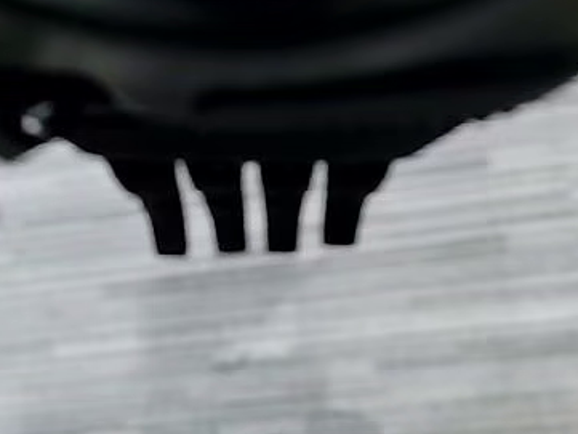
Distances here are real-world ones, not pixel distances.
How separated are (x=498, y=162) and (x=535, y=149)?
0.052 metres

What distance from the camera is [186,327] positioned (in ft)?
2.070

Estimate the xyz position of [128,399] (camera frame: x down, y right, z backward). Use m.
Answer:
(0.239, -0.210, -0.610)

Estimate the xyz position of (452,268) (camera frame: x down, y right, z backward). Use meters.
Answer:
(0.067, 0.211, -0.627)

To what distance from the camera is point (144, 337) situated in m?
0.631

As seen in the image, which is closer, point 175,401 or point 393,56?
point 393,56

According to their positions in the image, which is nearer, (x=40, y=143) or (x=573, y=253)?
(x=40, y=143)

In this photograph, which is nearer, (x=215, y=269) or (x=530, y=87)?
(x=530, y=87)

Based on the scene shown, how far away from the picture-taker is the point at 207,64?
51 mm

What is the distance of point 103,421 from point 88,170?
14.07 inches

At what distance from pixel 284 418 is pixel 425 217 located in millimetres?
321

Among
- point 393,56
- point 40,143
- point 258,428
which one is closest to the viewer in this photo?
point 393,56

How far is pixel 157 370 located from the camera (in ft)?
2.028

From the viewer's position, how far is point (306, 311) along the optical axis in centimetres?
62.5

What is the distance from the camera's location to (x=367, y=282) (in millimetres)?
628

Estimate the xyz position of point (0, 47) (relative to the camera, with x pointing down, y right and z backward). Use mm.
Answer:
(-17, -28, -49)

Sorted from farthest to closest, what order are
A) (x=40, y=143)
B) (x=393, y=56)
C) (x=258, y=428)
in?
1. (x=258, y=428)
2. (x=40, y=143)
3. (x=393, y=56)

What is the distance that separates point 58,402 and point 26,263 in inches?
8.05

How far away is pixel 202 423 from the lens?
596 mm

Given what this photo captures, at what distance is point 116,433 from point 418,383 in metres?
0.392

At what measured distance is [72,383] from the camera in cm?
62.2

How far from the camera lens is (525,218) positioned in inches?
25.20

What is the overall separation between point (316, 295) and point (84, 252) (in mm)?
334
